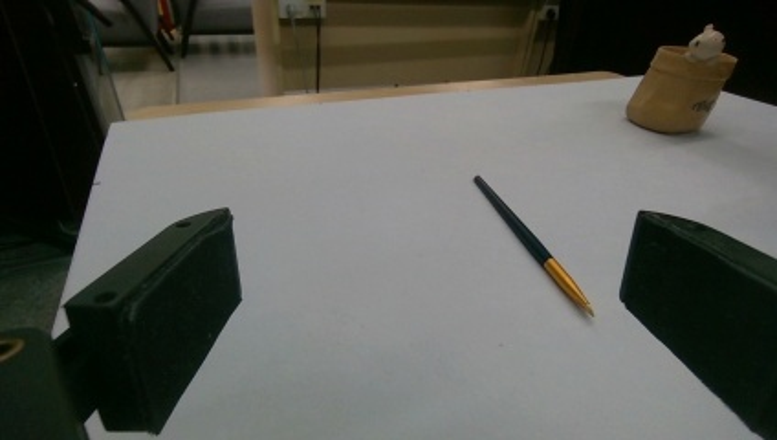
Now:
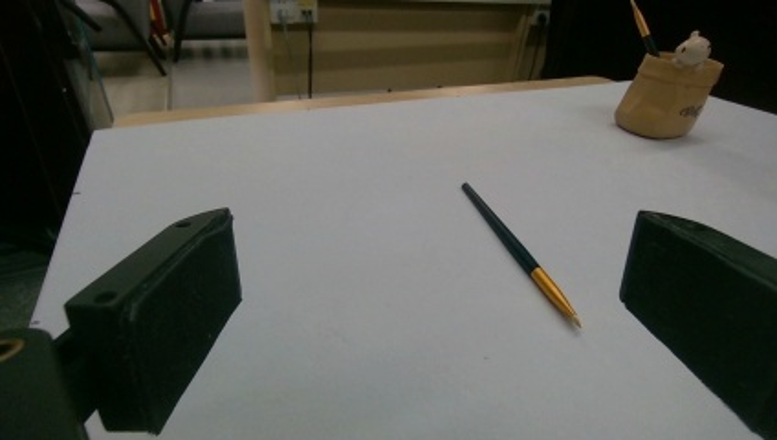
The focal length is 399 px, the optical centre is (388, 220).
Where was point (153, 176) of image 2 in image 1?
[168, 168]
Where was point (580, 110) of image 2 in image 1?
[590, 105]
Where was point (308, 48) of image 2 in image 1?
[316, 43]
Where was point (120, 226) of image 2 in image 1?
[138, 216]
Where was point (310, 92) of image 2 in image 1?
[318, 87]
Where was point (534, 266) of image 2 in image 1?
[547, 257]
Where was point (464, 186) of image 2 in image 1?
[476, 178]
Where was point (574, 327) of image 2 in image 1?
[587, 316]
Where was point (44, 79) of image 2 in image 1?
[56, 74]
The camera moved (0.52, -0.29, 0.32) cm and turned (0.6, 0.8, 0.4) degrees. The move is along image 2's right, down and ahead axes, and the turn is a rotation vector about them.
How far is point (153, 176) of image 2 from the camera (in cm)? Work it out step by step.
Same point in image 1: (168, 168)
Lens distortion: small
Corrected for the turn = (168, 168) rotated by (-0.6, -0.8, -0.4) degrees = (161, 173)
Parallax in x = 161 − 153 = 8 px, too small to triangulate
Estimated depth ≈ 30.4 cm
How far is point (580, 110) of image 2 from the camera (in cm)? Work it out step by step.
Same point in image 1: (590, 105)
Lens distortion: small
Corrected for the turn = (590, 105) rotated by (-0.6, -0.8, -0.4) degrees = (582, 109)
Parallax in x = 582 − 580 = 2 px, too small to triangulate
Estimated depth ≈ 50.3 cm
